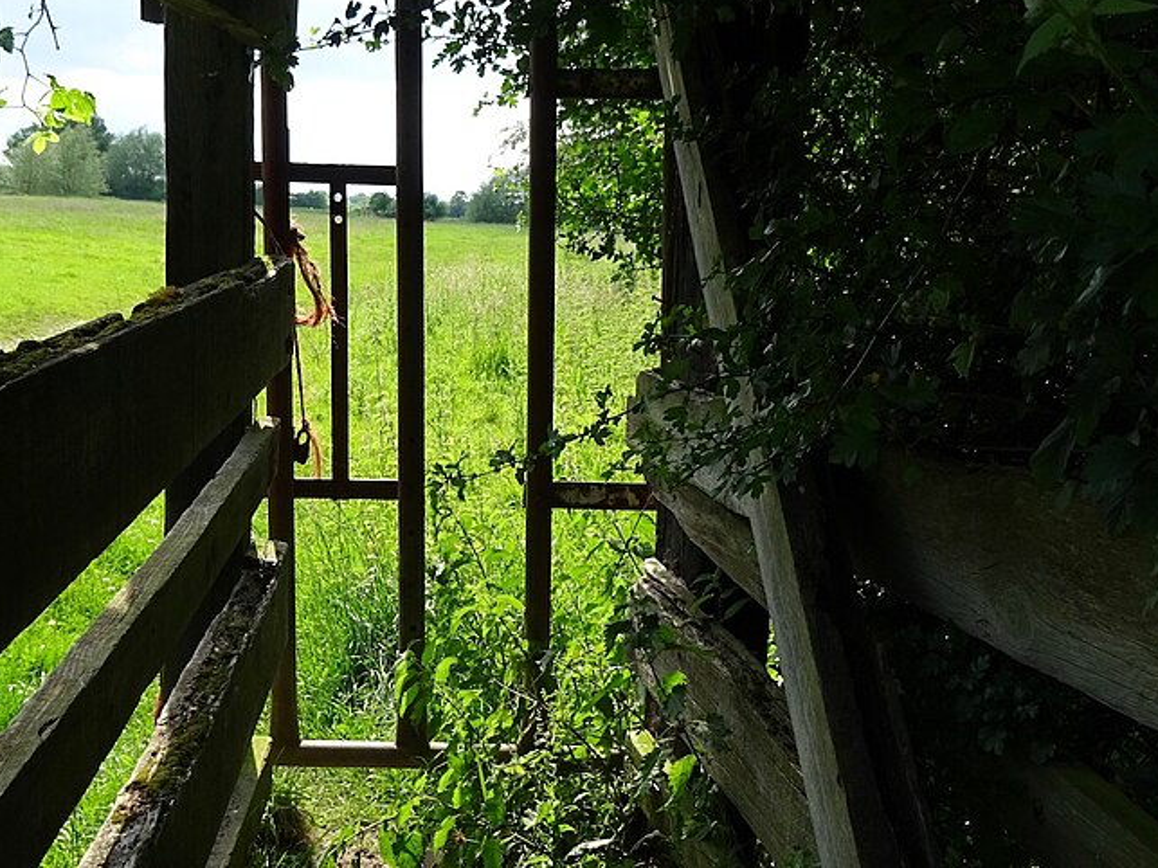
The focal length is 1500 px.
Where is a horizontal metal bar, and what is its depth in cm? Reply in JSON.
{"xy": [357, 753], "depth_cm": 351.3}
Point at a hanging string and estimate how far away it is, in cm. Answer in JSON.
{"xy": [305, 321], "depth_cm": 354.7}
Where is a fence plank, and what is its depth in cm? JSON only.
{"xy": [690, 497], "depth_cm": 283.8}
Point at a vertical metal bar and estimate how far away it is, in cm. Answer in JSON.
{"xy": [283, 384], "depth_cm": 340.3}
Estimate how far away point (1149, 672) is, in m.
1.783
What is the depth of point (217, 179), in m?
2.842
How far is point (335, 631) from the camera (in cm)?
406.5
